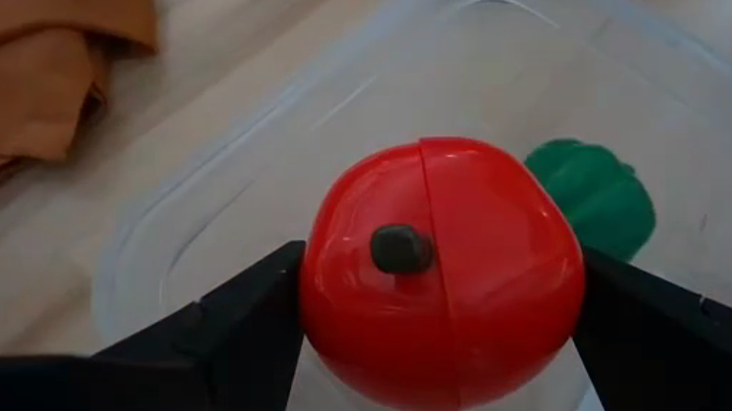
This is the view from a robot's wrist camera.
Estimate the red toy fruit's real width, not how big it looks in the image. Report lengths in inches. No need to be exact.
-> 2 in
What's the camera's distance to the red toy fruit?
(A) 8 in (B) 3 in (C) 2 in (D) 5 in
-> (B)
